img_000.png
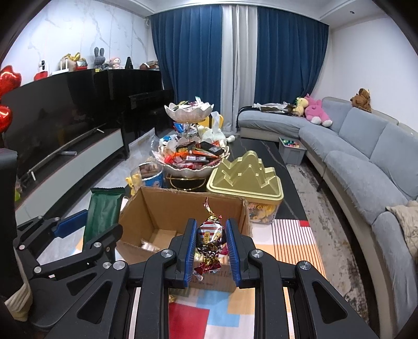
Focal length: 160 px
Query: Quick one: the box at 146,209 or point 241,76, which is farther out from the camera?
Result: Point 241,76.
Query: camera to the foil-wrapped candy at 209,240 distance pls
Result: 10.7 cm.
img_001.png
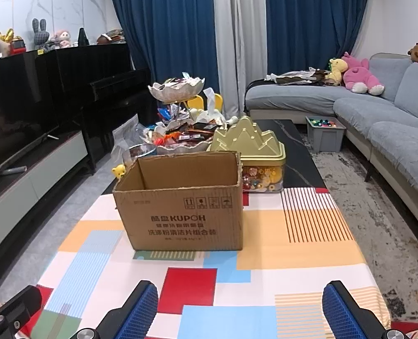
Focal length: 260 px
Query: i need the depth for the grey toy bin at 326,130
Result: 176.1 cm.
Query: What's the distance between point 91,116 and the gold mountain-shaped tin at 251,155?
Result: 179.6 cm.
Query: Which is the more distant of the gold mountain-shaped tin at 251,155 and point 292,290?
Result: The gold mountain-shaped tin at 251,155.
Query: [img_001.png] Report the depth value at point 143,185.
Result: 59.4 cm.
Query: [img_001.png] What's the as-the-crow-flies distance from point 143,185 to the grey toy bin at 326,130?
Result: 158.7 cm.
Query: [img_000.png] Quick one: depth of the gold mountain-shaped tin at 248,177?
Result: 39.8 cm.
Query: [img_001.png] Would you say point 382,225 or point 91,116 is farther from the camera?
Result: Point 91,116.
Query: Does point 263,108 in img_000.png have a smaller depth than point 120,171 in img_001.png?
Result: No.
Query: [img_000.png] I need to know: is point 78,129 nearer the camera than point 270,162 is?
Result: No.
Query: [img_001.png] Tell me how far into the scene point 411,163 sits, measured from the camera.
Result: 82.2 cm.
